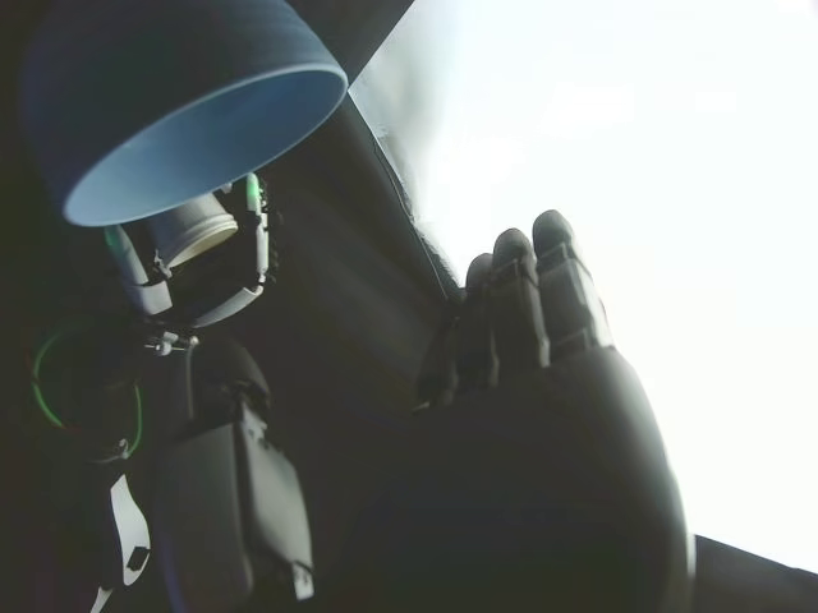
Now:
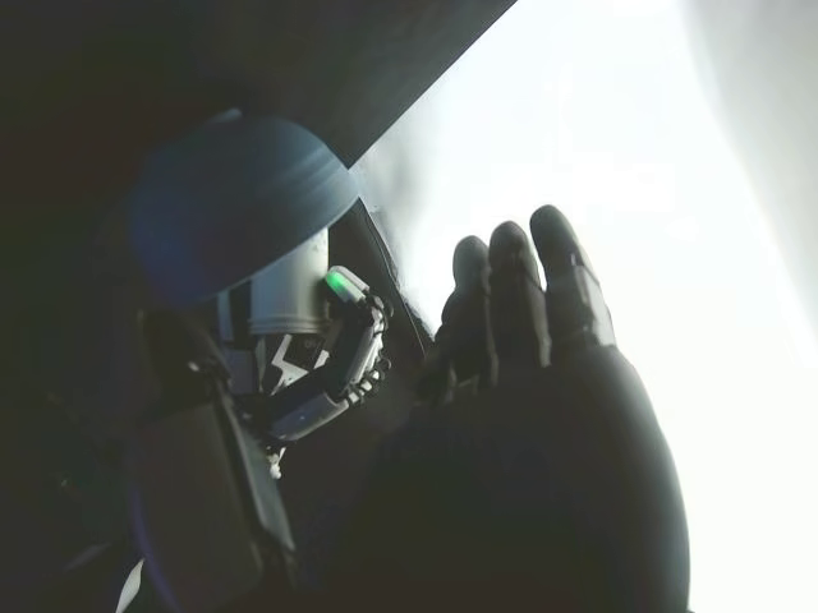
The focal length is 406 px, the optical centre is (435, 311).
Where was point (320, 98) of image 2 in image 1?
out of view
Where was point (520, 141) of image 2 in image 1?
[550, 36]
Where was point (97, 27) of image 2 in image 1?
out of view
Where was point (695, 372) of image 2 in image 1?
[743, 303]
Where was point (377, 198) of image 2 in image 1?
[384, 120]
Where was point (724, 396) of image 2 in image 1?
[773, 329]
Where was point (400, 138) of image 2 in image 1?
[407, 44]
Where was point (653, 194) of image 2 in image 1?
[711, 94]
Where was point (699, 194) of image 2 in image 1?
[769, 91]
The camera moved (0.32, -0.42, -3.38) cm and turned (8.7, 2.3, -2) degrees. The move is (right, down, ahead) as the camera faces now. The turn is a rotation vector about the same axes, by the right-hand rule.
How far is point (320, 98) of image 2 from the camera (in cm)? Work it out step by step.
In image 1: out of view, so can't triangulate
Depth by eye: about 26.1 cm
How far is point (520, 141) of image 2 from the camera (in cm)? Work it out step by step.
In image 1: (550, 36)
Lens distortion: too large to triangulate
Depth by eye: about 37.1 cm
